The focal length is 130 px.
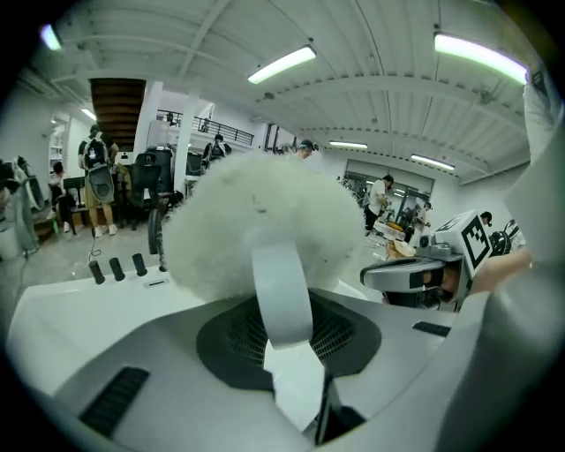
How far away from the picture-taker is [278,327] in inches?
2.81

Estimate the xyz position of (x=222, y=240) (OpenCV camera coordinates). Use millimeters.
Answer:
(-46, 10, 95)

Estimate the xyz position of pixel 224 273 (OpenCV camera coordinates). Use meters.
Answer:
(-0.046, 0.036, 0.097)

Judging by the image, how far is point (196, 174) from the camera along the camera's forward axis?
2521 millimetres

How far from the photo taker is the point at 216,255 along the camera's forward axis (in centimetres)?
9.5

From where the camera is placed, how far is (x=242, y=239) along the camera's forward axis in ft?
0.316

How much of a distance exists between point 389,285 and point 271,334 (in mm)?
199

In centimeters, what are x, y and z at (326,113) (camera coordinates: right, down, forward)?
(104.6, -278.2, 260.0)

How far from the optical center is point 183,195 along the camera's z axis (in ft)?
7.327

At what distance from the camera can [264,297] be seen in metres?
0.075

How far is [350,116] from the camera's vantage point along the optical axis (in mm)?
2476

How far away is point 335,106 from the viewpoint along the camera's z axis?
2229 mm

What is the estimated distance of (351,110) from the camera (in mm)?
2221
